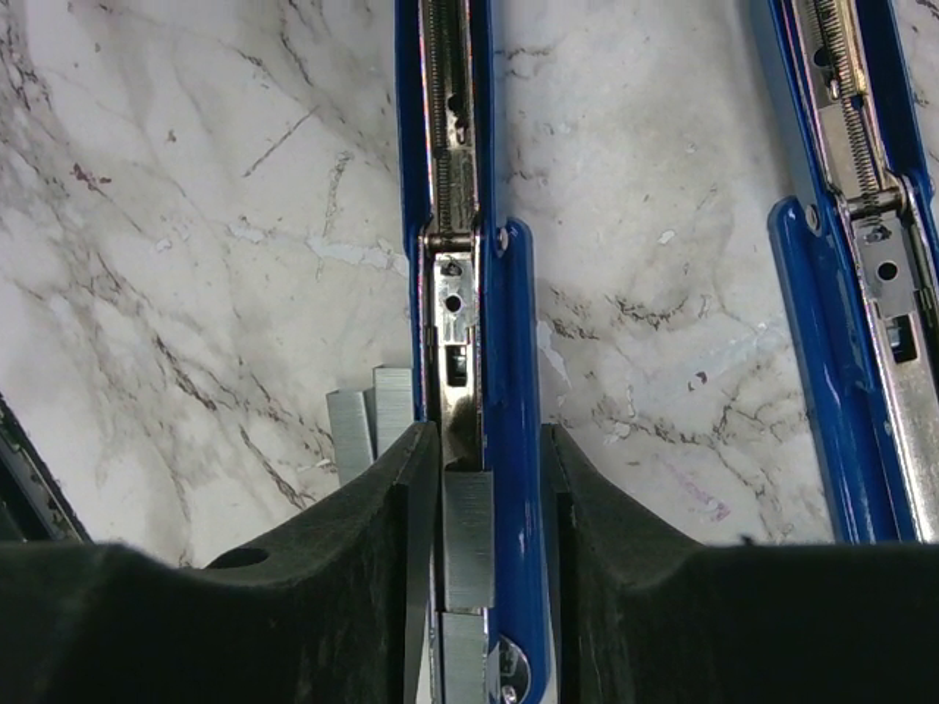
Is the blue stapler at <859, 255> within 40 mm of the gripper's line of approach? (yes/no) Answer: no
Along the gripper's pointing direction, how far is the fingertip plane from the blue stapler at <859, 255>, in mm? Tell me briefly. Answer: 25 mm.
